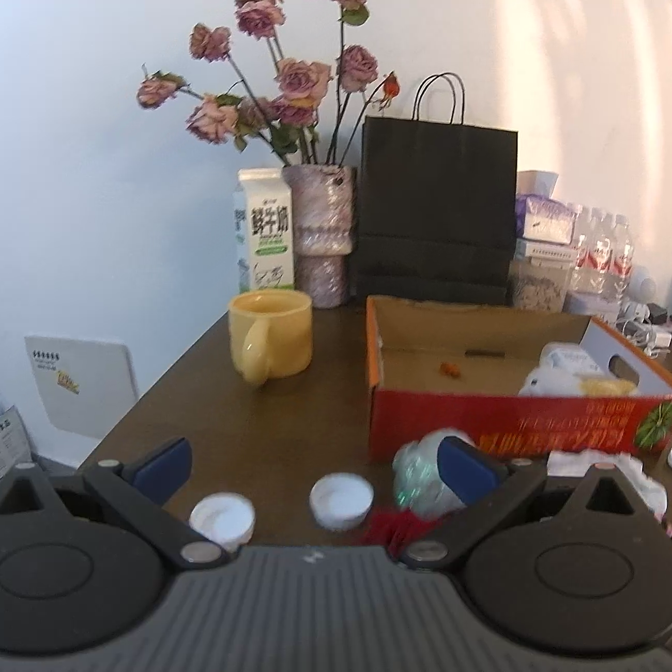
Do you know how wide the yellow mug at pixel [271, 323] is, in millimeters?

92

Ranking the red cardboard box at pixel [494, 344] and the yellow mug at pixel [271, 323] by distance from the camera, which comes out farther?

red cardboard box

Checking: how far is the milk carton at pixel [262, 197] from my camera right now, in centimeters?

54.1

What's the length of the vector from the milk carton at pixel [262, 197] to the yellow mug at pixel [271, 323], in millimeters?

244

